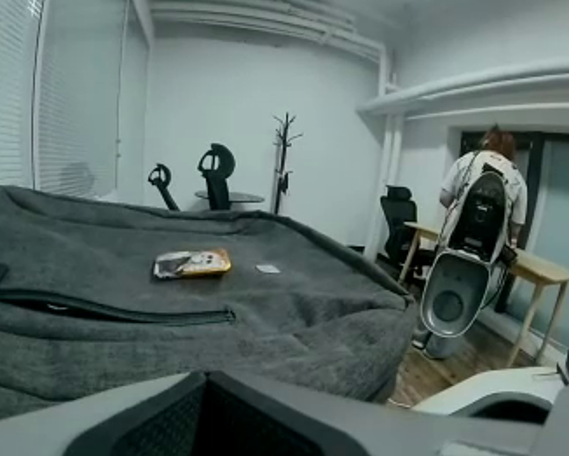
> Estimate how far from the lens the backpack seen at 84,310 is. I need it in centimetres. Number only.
12
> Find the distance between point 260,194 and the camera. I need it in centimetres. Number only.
330
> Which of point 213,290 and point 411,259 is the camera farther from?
point 411,259
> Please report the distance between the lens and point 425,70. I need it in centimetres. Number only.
294
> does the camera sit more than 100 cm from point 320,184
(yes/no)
Yes
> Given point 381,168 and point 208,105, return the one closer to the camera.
point 208,105
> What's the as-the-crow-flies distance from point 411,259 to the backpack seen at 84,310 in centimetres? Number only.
290
